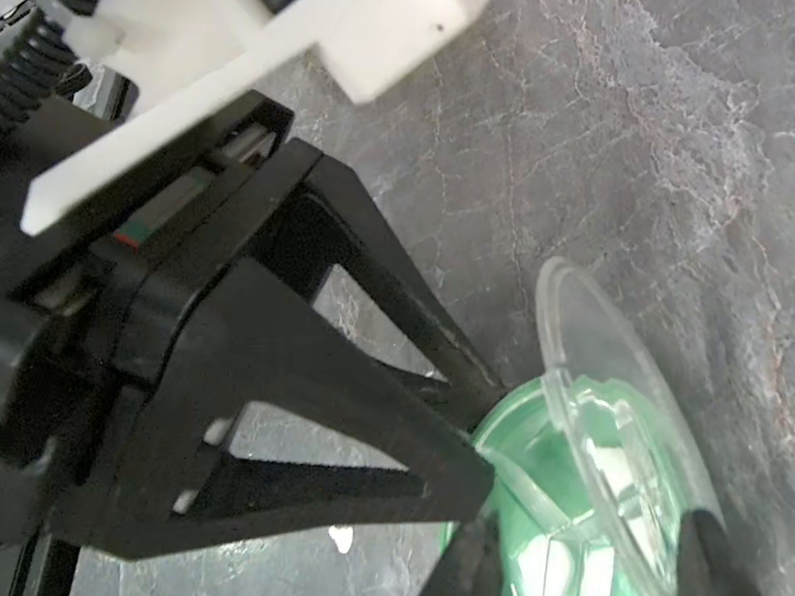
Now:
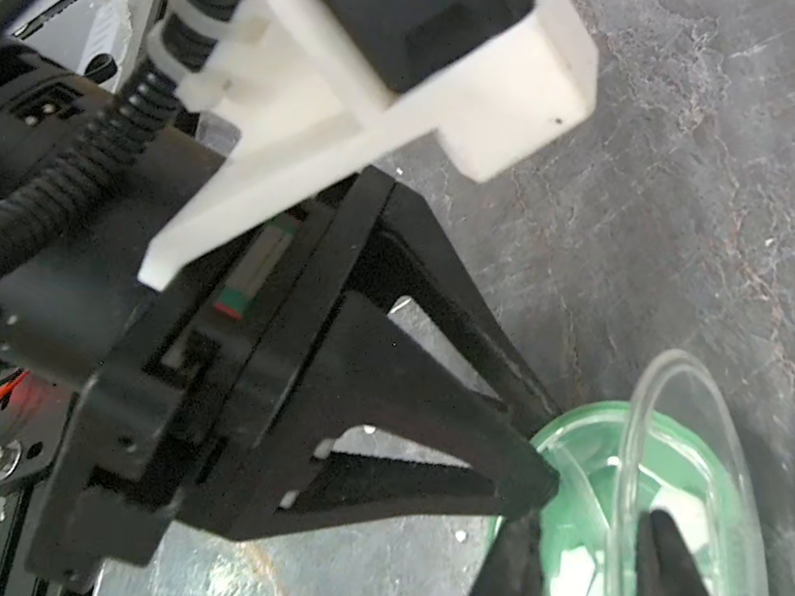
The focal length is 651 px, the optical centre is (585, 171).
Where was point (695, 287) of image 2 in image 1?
[724, 432]
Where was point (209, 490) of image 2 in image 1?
moved
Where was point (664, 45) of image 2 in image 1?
[694, 111]
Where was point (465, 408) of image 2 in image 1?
moved
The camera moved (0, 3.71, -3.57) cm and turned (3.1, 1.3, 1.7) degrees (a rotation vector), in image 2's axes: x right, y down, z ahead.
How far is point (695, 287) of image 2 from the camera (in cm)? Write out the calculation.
Same point in image 1: (724, 432)
Lens distortion: small, but non-square pixels can throw off triangulation
Depth ~ 19.9 cm
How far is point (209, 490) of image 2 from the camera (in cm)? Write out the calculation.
Same point in image 1: it moved, so can't triangulate
Depth ~ 12.5 cm
